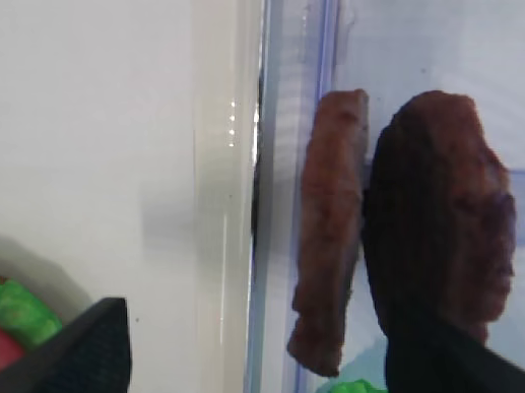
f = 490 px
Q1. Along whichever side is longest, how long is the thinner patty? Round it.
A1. That's around 8 cm.

